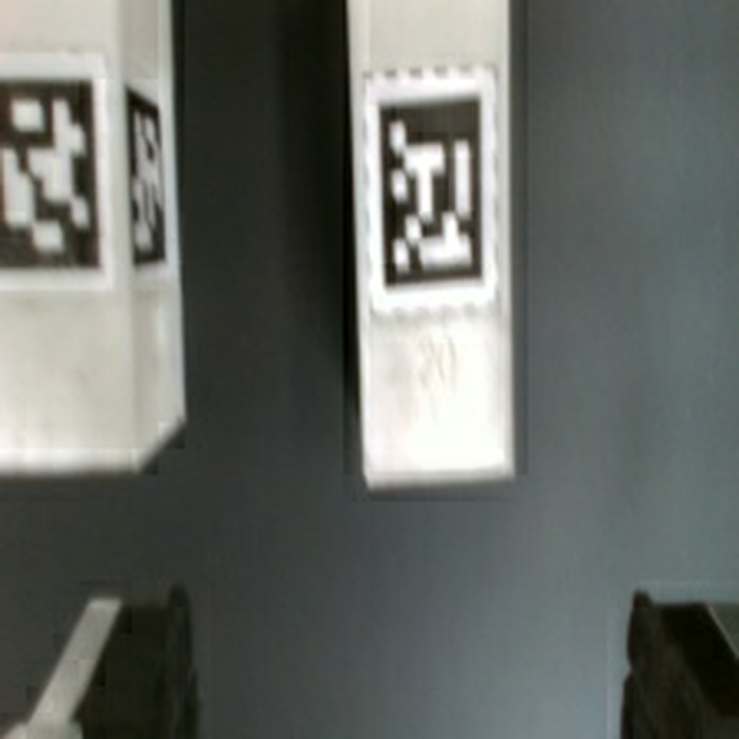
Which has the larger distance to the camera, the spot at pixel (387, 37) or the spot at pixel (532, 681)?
the spot at pixel (532, 681)

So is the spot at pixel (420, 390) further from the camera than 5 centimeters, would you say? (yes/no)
yes

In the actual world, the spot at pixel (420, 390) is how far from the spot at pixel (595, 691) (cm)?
8.0 centimeters

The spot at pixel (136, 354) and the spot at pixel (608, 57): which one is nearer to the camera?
the spot at pixel (136, 354)

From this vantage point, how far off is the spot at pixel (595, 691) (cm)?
14.2 centimeters

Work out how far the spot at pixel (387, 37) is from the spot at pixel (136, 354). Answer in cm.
6.0 centimeters

